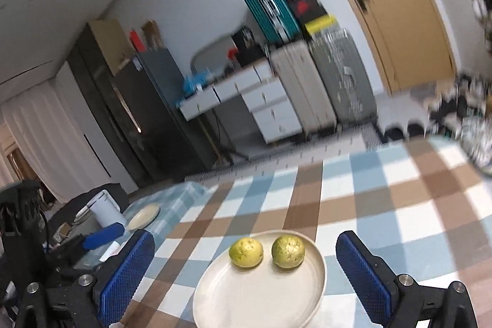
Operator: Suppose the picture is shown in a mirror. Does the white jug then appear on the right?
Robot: yes
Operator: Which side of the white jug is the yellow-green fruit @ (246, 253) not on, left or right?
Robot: left
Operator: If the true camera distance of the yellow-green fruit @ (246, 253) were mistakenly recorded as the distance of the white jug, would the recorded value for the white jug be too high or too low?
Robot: too low
